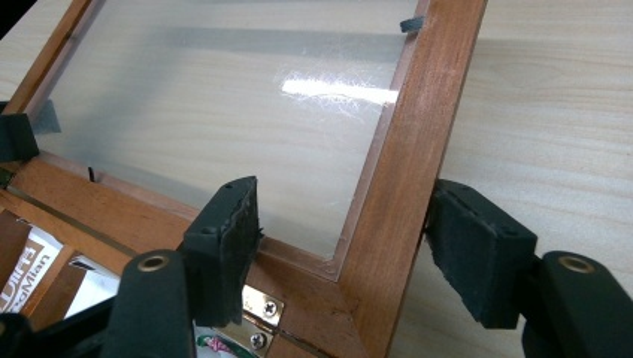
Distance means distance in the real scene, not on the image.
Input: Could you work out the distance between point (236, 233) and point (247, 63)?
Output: The distance from point (236, 233) to point (247, 63) is 18.4cm.
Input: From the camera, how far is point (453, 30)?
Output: The estimated depth of point (453, 30) from the camera is 9.7cm.
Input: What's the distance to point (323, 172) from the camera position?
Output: The camera's distance to point (323, 172) comes out to 17.1cm.
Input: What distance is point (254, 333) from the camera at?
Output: The camera's distance to point (254, 333) comes out to 9.0cm.
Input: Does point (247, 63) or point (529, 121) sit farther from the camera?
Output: Checking point (247, 63) against point (529, 121), the farther from the camera turns out to be point (247, 63).
